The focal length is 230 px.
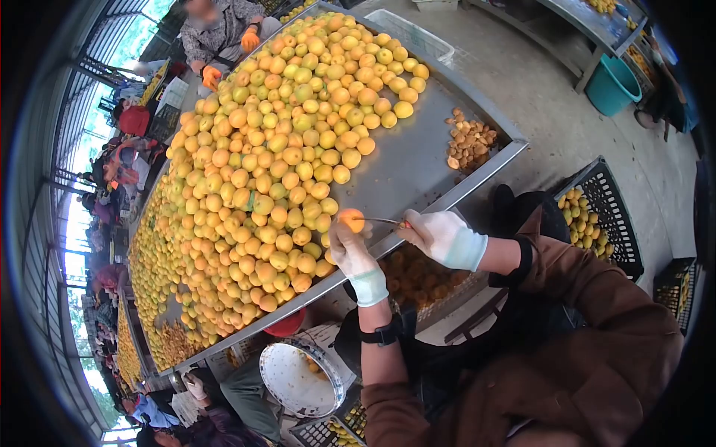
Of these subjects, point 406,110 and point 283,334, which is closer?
point 406,110

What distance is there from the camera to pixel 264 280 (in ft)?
1.471

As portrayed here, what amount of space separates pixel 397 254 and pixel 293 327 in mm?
544

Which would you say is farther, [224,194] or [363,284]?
[224,194]

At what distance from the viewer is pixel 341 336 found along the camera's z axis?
16.69 inches

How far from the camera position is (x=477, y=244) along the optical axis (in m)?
0.303

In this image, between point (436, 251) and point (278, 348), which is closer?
point (436, 251)

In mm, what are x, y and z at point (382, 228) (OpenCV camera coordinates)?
(41, 34, 481)

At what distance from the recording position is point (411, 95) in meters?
0.484

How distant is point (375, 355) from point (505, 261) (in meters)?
0.258

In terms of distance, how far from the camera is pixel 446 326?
75.9 centimetres

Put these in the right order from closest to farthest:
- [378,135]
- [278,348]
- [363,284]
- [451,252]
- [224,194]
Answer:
[451,252], [363,284], [224,194], [378,135], [278,348]

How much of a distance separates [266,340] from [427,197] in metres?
0.981

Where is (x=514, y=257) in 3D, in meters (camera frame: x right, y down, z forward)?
(0.225, 0.067, 0.281)

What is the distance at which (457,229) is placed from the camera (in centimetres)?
32.0

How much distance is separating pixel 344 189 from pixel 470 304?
24.85 inches

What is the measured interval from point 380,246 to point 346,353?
23.2 centimetres

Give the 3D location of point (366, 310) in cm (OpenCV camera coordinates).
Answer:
(0.5, 15.8, 34.6)

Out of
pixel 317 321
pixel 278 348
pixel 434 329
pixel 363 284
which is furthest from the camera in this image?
pixel 317 321

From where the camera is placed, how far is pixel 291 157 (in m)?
0.491

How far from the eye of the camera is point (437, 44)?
2.155 ft

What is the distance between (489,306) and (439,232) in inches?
23.70

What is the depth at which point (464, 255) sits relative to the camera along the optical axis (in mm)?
298
